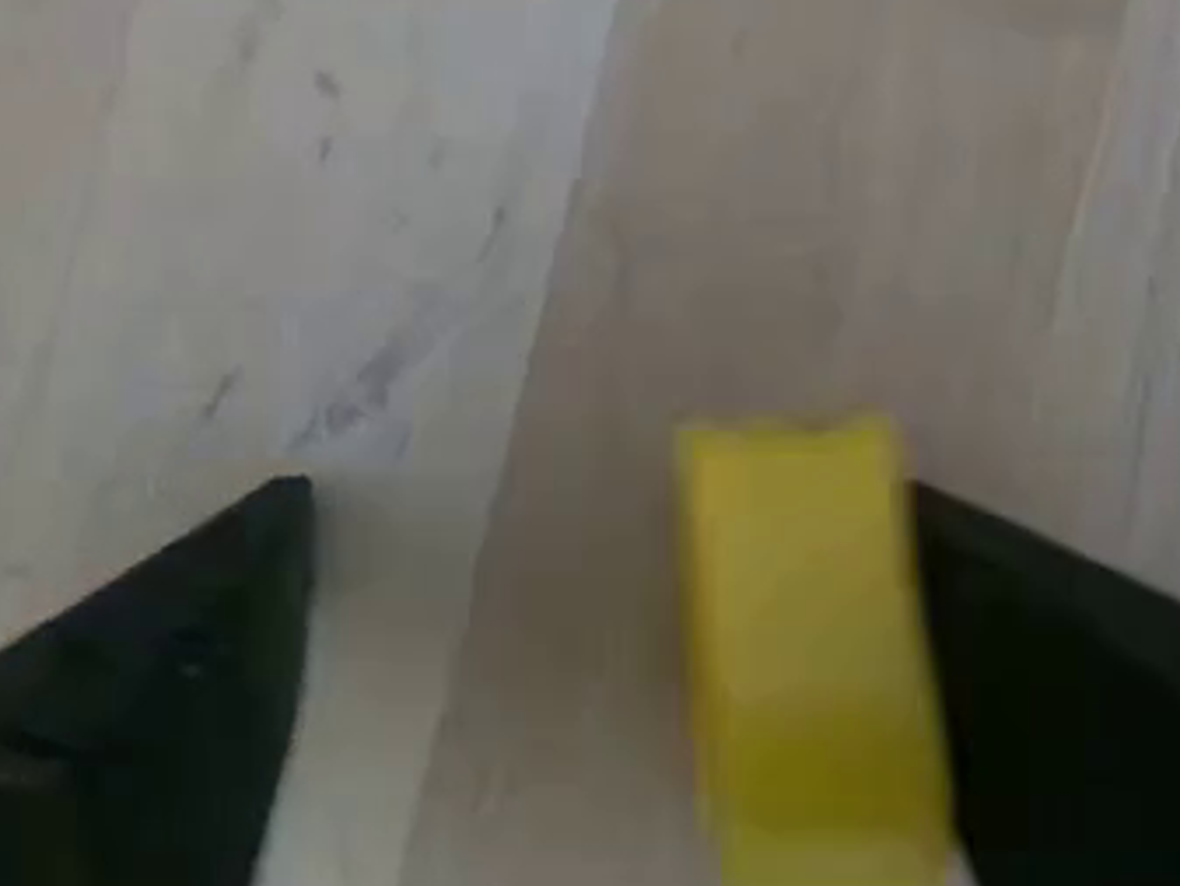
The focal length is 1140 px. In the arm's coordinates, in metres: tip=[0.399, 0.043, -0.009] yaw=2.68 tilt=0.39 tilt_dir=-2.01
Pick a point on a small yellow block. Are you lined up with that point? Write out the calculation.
Small yellow block: at (803, 663)
Spot straight below the gripper: (583, 514)
Error right in the image ≈ 0.015 m
Error up in the image ≈ -0.007 m
Image right, in the arm's axes = (cos(yaw), sin(yaw)) = (cos(2.68), sin(2.68)) = (-0.895, 0.445)
Image up, in the arm's axes = (-sin(yaw), cos(yaw)) = (-0.445, -0.895)
Move = error right × image right + error up × image up = 0.015 × (-0.895, 0.445) + (-0.007) × (-0.445, -0.895) = (-0.010, 0.013) m
New position = tip + move = (0.399, 0.043) + (-0.010, 0.013) = (0.389, 0.056) m
Length of the move = √((-0.010)² + 0.013²) = 0.016 m
Lined up (within 0.02 m)? 0.016 < 0.02, so yes
